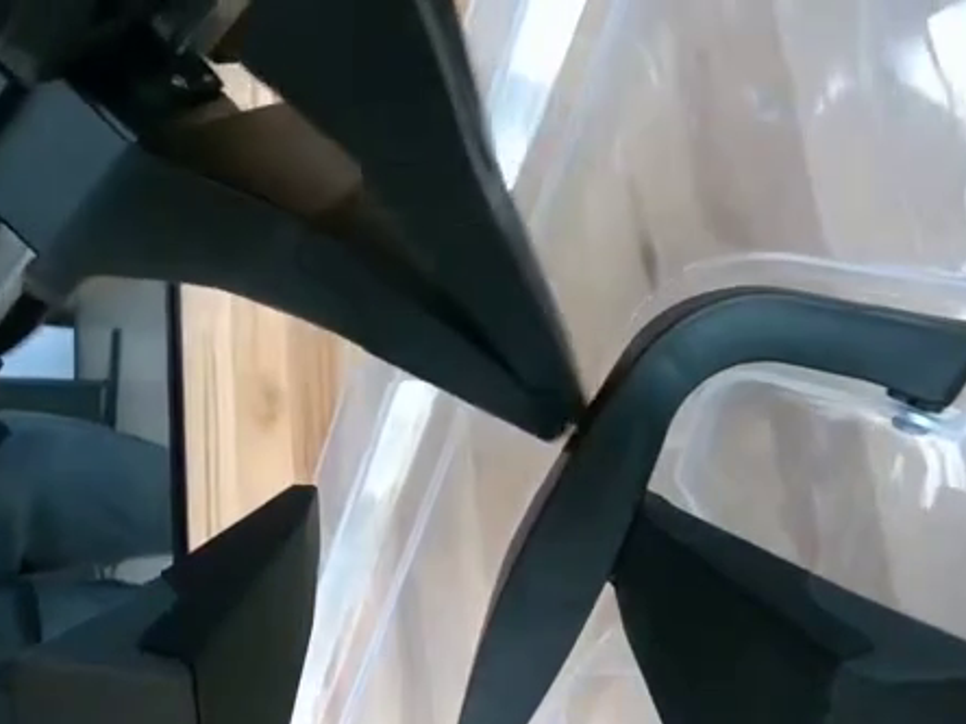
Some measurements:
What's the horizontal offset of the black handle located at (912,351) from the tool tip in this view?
5.0 cm to the right
